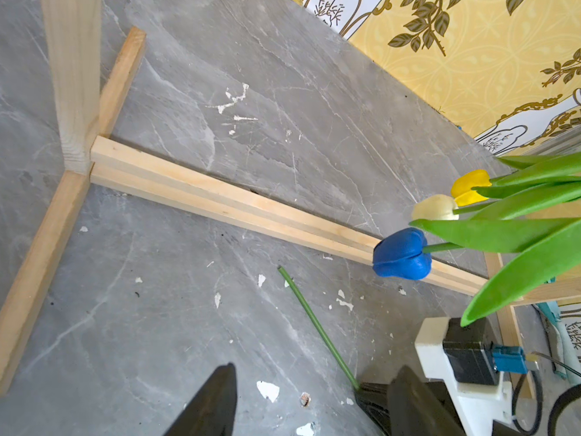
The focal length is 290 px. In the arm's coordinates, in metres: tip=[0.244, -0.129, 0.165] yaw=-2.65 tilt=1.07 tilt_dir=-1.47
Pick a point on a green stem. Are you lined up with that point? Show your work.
Green stem: at (281, 268)
Spot straight below the gripper: (184, 379)
Error right in the picture ~ 0.074 m
Error up in the picture ~ 0.090 m
Picture right, in the arm's axes = (cos(yaw), sin(yaw)) = (cos(-2.65), sin(-2.65)) = (-0.882, -0.472)
Picture up, in the arm's axes = (-sin(yaw), cos(yaw)) = (0.472, -0.882)
Move = error right * picture right + error up * picture up = 0.074 * (-0.882, -0.472) + 0.090 * (0.472, -0.882) = (-0.023, -0.114) m
New position = tip + move = (0.244, -0.129) + (-0.023, -0.114) = (0.221, -0.243) m
Length of the move = sqrt((-0.023)**2 + (-0.114)**2) = 0.116 m
Lined up (within 0.02 m)? 0.116 >= 0.02, so no
